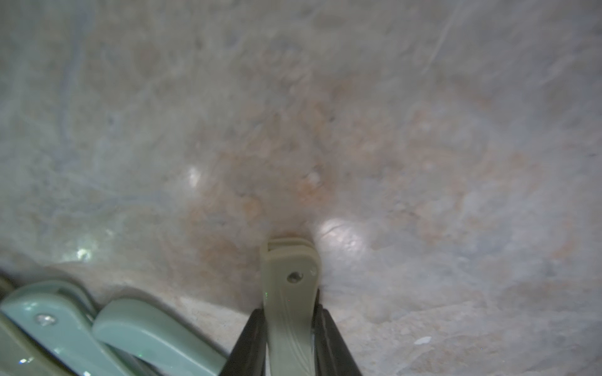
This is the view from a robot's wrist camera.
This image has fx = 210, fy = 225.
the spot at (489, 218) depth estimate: 7.7 centimeters
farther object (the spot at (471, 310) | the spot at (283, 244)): the spot at (471, 310)
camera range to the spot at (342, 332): 10.3 centimeters
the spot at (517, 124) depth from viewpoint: 6.2 centimeters
